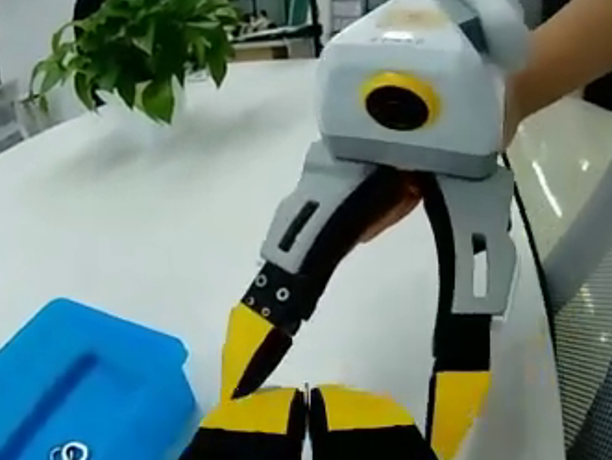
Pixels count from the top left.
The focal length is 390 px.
Quick one: depth of the surface at x=93, y=126?
Answer:
930 mm.
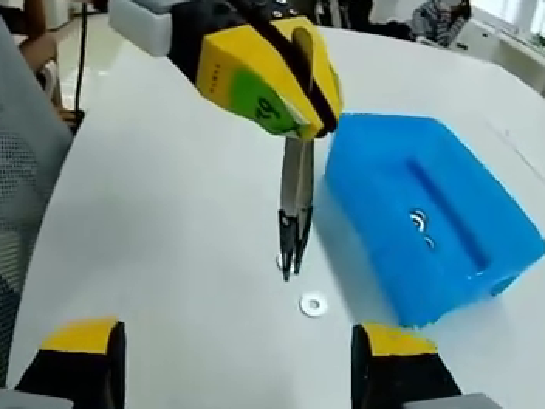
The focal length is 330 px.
Quick one: depth of the surface at x=513, y=180?
Answer:
329 mm.
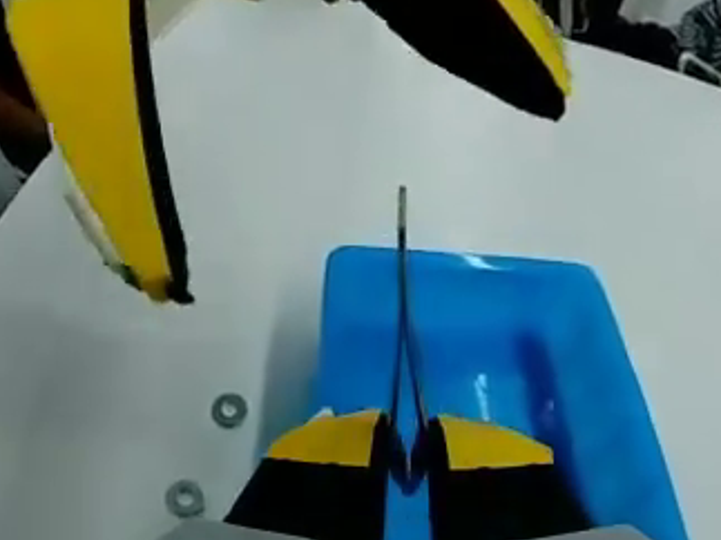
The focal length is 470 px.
Quick one: depth of the surface at x=170, y=514?
Answer:
157 mm.
